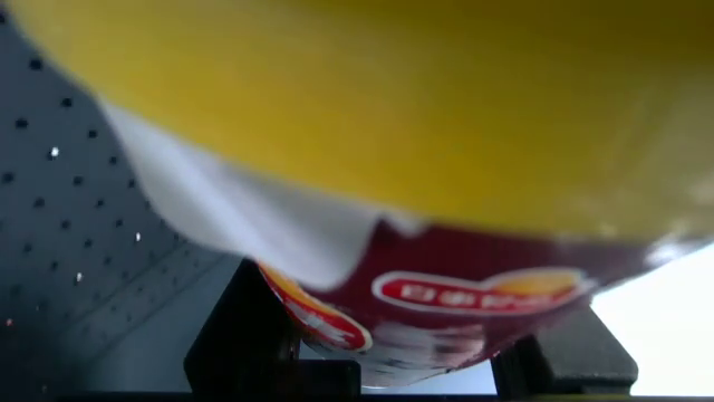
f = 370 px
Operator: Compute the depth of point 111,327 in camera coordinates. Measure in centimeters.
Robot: approximately 32.0 cm
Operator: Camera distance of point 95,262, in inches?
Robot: approximately 11.0 in
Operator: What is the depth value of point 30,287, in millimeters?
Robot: approximately 253 mm
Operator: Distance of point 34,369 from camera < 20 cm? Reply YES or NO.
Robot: NO
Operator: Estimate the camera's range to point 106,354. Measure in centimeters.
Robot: approximately 32.8 cm
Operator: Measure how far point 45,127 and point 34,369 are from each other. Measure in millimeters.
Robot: approximately 197 mm
